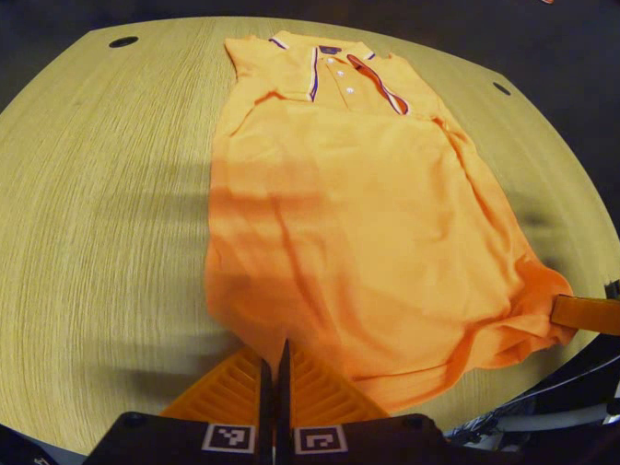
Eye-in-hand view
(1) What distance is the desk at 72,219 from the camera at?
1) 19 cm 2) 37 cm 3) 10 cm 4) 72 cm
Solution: 1
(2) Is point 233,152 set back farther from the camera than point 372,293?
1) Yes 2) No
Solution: 1
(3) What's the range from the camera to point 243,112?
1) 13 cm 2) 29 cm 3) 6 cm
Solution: 2
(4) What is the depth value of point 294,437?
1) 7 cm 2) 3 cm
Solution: 1
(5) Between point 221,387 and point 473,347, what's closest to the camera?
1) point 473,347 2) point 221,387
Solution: 2
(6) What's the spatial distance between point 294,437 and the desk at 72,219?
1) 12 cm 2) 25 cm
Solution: 2
